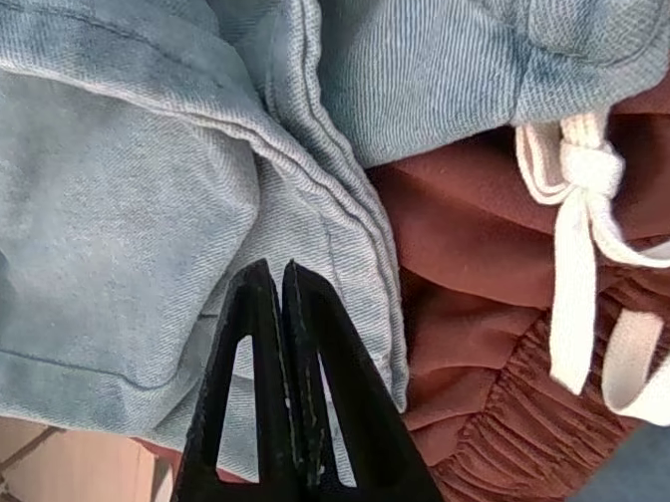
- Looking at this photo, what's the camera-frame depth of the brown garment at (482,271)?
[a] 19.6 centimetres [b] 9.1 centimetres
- [a]
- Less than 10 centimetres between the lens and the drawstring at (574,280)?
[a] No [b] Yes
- [a]
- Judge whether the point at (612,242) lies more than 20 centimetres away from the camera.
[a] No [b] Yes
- [a]
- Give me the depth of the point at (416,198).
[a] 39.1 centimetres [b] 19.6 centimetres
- [b]
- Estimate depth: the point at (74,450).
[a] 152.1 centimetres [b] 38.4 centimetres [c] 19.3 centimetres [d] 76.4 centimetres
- [a]
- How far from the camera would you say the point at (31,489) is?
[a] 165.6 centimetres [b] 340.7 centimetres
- [a]
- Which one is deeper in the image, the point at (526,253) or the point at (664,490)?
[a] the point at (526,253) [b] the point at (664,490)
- [b]
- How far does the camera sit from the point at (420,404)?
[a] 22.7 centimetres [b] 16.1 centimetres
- [a]
